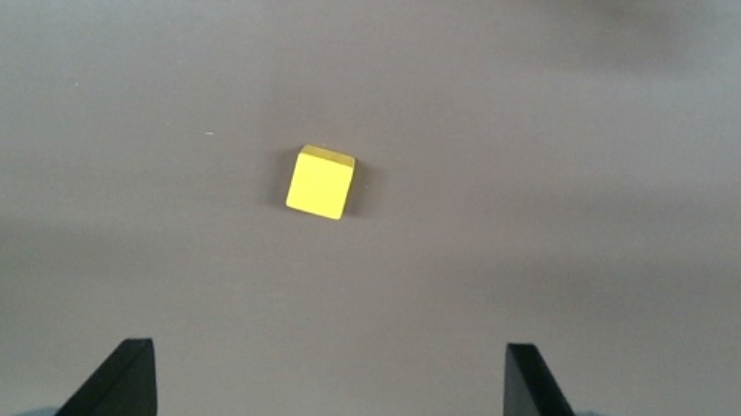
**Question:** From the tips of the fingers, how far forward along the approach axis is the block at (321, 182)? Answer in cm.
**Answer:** about 35.4 cm

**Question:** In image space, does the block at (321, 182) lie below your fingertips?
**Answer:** no

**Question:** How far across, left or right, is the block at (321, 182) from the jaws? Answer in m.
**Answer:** 0.032 m left

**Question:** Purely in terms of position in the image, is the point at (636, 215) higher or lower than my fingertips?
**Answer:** higher

